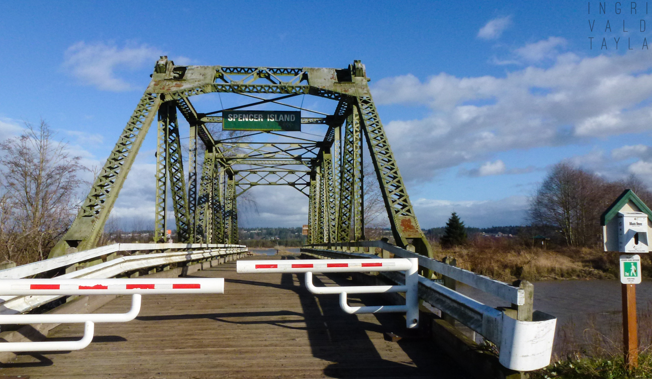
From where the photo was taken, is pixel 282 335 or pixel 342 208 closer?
pixel 282 335

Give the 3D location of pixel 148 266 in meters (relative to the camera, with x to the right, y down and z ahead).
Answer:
(-3.43, 1.48, 8.95)

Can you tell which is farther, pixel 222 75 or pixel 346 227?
pixel 346 227

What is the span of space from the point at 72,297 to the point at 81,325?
2.37 feet

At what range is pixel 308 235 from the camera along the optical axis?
40244mm

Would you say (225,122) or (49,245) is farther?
(225,122)

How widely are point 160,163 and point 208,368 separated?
30.6ft

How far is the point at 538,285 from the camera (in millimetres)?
25808

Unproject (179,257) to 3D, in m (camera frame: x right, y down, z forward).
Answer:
(-3.62, 1.68, 11.45)

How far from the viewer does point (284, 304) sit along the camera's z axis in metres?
6.96

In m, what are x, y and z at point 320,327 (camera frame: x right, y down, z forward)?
(-0.06, 1.64, 5.50)

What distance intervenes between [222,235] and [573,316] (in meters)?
20.3

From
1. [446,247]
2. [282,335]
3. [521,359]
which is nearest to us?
[521,359]

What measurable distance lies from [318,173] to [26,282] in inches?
1090

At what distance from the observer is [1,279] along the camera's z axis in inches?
156

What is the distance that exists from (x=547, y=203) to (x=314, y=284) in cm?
4703

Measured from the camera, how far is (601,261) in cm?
3172

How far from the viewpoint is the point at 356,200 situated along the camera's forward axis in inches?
547

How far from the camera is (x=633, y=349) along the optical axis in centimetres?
394

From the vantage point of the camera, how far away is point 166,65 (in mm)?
12341

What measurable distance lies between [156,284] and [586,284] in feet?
88.5

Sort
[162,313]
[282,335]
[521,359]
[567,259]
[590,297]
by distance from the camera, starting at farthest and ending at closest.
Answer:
[567,259]
[590,297]
[162,313]
[282,335]
[521,359]

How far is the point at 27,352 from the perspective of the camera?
4.48m
